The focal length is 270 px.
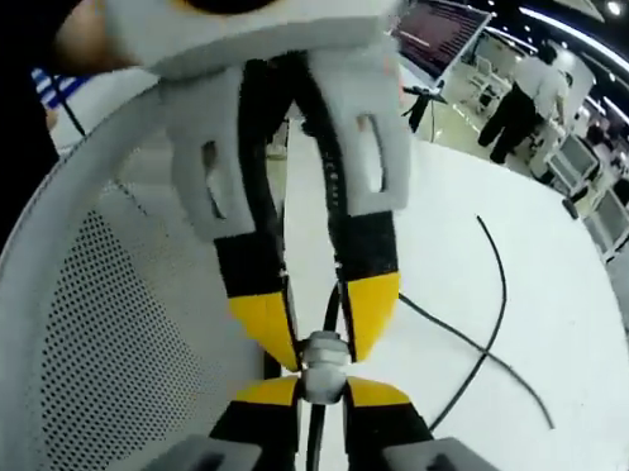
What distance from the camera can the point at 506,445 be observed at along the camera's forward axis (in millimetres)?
209

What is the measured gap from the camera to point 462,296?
34.5cm

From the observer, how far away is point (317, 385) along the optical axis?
98 mm

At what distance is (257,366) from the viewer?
0.814ft

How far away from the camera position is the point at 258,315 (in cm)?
9.2

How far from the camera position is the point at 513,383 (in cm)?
26.9

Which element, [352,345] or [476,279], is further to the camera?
[476,279]

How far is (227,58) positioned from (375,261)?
82mm

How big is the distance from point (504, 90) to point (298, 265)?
4489 millimetres

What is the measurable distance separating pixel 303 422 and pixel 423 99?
78.0 centimetres

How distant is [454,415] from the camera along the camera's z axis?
23.7cm

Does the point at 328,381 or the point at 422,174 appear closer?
the point at 328,381

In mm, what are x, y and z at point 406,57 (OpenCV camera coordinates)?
(227, -467, 550)

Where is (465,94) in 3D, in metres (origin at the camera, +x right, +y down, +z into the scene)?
(2.519, -2.513, 3.609)

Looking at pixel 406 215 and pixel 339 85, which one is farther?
pixel 406 215

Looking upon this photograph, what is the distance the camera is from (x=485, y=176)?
23.21 inches

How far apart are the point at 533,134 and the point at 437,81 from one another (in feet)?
11.331
